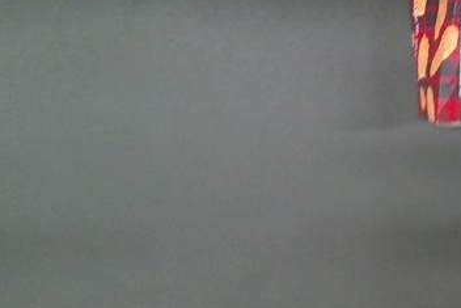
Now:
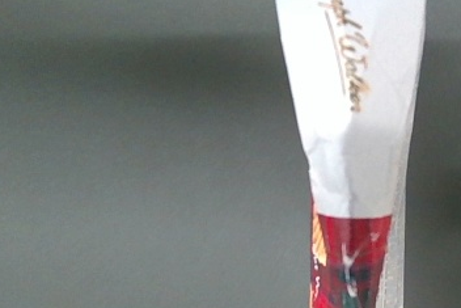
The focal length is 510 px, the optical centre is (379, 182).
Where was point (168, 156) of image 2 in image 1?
out of view
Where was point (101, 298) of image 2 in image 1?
[233, 78]
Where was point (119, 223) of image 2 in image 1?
[243, 25]
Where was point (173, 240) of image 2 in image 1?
[281, 35]
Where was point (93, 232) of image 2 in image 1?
[225, 32]
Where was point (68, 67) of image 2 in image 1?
out of view
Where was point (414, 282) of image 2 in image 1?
hidden
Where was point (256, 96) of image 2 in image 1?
out of view
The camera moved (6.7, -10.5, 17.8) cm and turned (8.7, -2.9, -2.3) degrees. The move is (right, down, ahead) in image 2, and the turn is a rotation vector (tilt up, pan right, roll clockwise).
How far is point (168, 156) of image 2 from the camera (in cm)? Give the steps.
Same point in image 1: out of view, so can't triangulate
Depth ~ 32.1 cm
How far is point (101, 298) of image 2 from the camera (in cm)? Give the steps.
Same point in image 1: (233, 78)
Lens distortion: small
Without the rotation = (233, 78) rotated by (-8.7, 2.9, 2.3) degrees = (266, 153)
Disparity in x = 266 - 101 = 165 px
Pixels from centre = 266 - 379 = -113 px
Depth = (focal length * move right - pixels from centre * move ahead) / disparity = (510 * 6.7 - (-113) * 17.8) / 165 = (3417 - (-2011.4)) / 165 = 5428.4 / 165 = 32.9 cm
